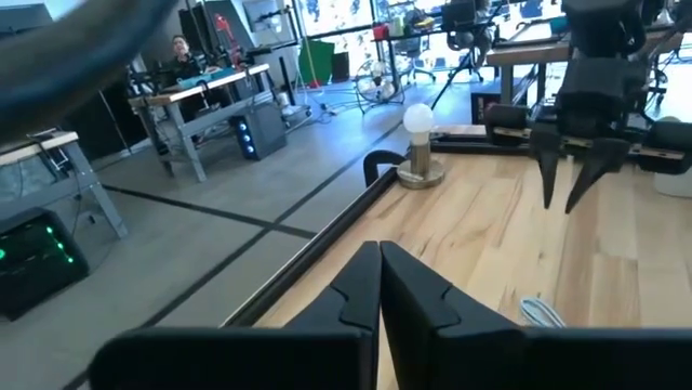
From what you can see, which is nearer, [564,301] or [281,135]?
[564,301]

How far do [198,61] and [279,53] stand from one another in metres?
1.40

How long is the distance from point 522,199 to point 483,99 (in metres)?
2.04

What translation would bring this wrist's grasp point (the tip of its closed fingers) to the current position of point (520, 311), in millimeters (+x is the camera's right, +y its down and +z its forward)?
(186, 109, 287)

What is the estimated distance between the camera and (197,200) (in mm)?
3104

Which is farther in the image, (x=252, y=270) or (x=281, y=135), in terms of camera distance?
(x=281, y=135)

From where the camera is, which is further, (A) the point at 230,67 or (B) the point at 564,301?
(A) the point at 230,67

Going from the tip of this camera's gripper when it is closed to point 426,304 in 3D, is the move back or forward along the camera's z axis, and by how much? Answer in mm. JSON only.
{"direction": "back", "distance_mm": 43}

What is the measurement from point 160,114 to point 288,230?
2.20 metres

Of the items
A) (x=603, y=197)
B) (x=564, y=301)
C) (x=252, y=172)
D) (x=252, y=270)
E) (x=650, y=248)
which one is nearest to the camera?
(x=564, y=301)

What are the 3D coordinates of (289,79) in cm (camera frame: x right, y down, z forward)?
(-79.0, -158.8, 467.7)

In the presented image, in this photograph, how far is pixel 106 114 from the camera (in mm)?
4272

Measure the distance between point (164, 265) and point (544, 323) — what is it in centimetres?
235.6

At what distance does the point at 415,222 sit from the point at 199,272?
6.138 ft

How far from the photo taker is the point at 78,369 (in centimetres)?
159.1

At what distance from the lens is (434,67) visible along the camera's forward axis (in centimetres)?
445.3

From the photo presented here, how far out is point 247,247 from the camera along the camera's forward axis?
7.456 ft

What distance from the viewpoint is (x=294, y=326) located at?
58mm

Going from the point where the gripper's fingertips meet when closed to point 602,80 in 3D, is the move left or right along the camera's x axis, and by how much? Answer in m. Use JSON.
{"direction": "right", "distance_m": 0.220}

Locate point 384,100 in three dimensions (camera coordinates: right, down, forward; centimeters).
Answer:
(47.0, -128.3, 457.5)

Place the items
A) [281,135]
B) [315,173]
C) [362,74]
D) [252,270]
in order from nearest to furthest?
[252,270]
[315,173]
[281,135]
[362,74]

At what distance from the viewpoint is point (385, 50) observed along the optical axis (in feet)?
14.72

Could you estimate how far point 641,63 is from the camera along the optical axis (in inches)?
12.07

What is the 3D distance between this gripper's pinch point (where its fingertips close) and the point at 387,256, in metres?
0.02

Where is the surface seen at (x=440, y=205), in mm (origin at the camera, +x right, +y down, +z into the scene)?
(165, 12, 630)

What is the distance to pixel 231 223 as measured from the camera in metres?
2.60

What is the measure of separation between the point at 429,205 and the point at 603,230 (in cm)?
26.1
